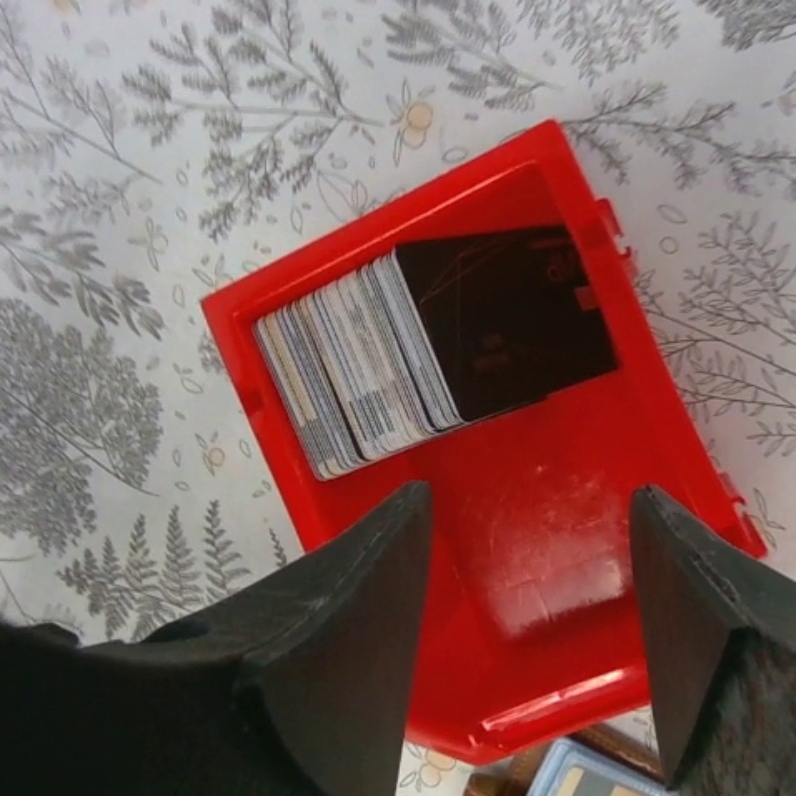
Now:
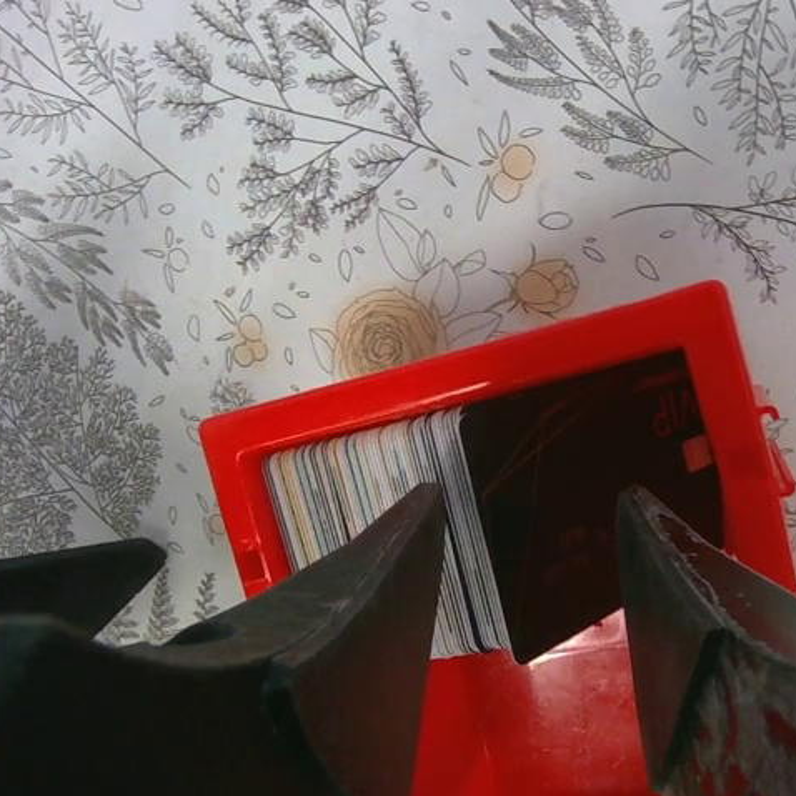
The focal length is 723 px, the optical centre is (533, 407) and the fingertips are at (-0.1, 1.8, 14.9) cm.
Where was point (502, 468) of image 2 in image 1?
[428, 286]
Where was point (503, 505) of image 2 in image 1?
[433, 313]
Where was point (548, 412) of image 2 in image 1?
[464, 253]
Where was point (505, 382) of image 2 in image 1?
[422, 217]
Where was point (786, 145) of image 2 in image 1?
[614, 68]
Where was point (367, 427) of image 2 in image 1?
[327, 280]
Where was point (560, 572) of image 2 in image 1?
[487, 363]
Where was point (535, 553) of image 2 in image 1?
[462, 347]
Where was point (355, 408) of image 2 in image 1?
[315, 263]
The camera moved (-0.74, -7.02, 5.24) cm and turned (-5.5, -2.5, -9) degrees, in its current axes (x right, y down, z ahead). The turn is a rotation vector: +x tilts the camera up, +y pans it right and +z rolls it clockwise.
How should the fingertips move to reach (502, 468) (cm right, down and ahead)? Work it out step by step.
Same point in image 1: (428, 286)
Lens distortion: small
Without the rotation = (428, 286) rotated by (5.5, 2.5, 9) degrees = (484, 201)
Parallax in y = 201 − 468 = -267 px
Pixels from centre = 201 − 407 = -206 px
Depth = (focal length × move down − pixels from centre × move ahead) / parallax = (723 × (-7.02) − (-206) × 5.24) / (-267) = (-5075.46 − (-1079.44)) / (-267) = -3996.02 / (-267) = 15.0 cm
Right of the camera = (x − centre x) × depth / focal length = (502 − 533) × 15.0 / 723 = -0.6 cm
Down from the camera = (y − centre y) × depth / focal length = (468 − 407) × 15.0 / 723 = 1.3 cm
From the fingertips = (right, down, depth) − fingertips = (-0.6, 1.3, 15.0) − (-0.1, 1.8, 14.9) = (-0.5, -0.5, 0.1) cm
Between the fingers? yes
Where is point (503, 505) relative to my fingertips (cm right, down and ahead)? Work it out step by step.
Same point in image 1: (433, 313)
Lens distortion: small
Without the rotation = (433, 313) rotated by (5.5, 2.5, 9) degrees = (485, 230)
Parallax in y = 230 − 505 = -275 px
Pixels from centre = 230 − 407 = -177 px
Depth = (focal length × move down − pixels from centre × move ahead) / parallax = (723 × (-7.02) − (-177) × 5.24) / (-275) = (-5075.46 − (-927.48)) / (-275) = -4147.98 / (-275) = 15.1 cm
Right of the camera = (x − centre x) × depth / focal length = (503 − 533) × 15.1 / 723 = -0.6 cm
Down from the camera = (y − centre y) × depth / focal length = (505 − 407) × 15.1 / 723 = 2.0 cm
From the fingertips = (right, down, depth) − fingertips = (-0.6, 2.0, 15.1) − (-0.1, 1.8, 14.9) = (-0.5, 0.2, 0.2) cm
Between the fingers? yes
